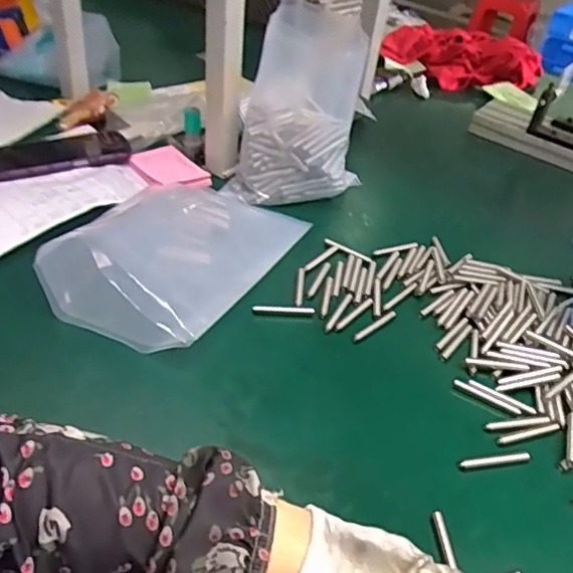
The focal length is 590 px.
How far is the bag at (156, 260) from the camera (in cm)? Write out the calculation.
Endpoints: (66, 322), (272, 210)
True size ≈ 23.4 cm
Apparent size = √((272 - 66)² + (322 - 210)²) = 234 px
Depth = focal length × true size / apparent size = 590 × 23.4 / 234 = 59.0 cm
